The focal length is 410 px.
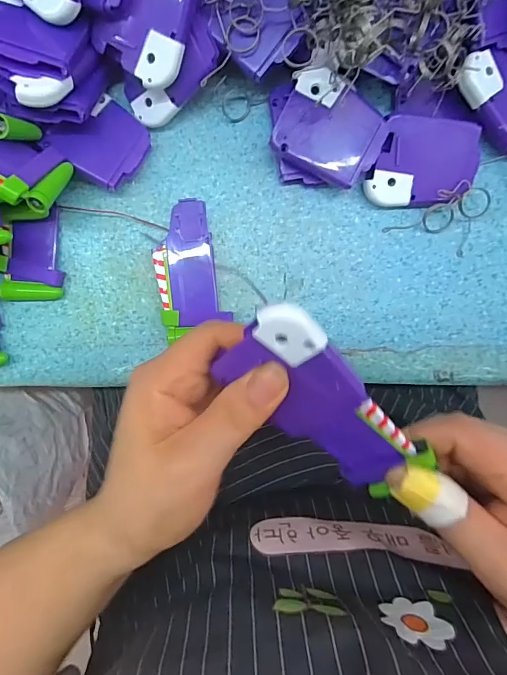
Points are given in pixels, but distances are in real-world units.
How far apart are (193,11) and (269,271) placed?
0.15m

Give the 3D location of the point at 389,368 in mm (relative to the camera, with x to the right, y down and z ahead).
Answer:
(86, 18, 280)

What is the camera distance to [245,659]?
0.20 m

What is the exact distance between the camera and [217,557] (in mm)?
273

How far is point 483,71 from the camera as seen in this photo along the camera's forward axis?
240mm

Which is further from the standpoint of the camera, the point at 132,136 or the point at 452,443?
the point at 132,136

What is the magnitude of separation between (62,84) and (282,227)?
0.15 m

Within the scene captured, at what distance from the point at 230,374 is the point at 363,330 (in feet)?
0.40

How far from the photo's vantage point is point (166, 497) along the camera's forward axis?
17.3cm

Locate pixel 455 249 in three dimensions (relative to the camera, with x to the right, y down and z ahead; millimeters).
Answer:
(127, -57, 273)

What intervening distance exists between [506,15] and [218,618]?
14.13 inches

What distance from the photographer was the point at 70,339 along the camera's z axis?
260mm

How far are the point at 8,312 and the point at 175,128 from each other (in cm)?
16.1

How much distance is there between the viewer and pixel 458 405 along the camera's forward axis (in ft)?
1.51

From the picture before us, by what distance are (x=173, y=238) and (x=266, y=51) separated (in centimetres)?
11.7

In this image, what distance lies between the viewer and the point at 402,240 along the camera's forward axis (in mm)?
271

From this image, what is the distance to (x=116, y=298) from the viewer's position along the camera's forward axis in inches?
10.28

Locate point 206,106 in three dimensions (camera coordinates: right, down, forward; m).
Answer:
(-0.030, -0.148, 0.252)

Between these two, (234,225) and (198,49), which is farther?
(234,225)

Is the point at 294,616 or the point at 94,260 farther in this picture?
the point at 94,260

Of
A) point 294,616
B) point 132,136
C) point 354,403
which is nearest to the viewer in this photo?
point 354,403

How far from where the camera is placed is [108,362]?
26.4 cm

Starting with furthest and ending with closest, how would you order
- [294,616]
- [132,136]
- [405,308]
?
[405,308]
[132,136]
[294,616]
